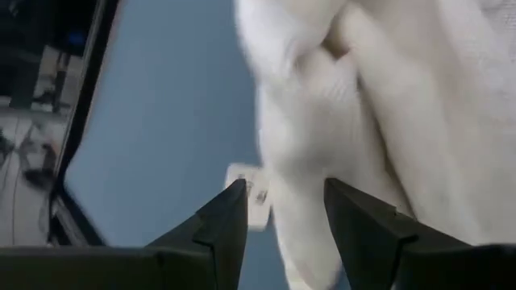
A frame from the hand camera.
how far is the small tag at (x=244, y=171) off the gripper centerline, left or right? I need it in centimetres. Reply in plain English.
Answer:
Relative to the jaws, the side-to-side position of the small tag at (x=244, y=171) is 2.3 centimetres left.
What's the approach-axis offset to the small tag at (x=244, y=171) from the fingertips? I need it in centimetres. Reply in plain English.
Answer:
In the gripper's forward direction, the gap from the tips to the small tag at (x=244, y=171) measures 10.2 centimetres.
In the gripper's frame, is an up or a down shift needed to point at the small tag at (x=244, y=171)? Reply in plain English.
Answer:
To aim directly at the small tag at (x=244, y=171), the end effector must shift, in its own frame, down.
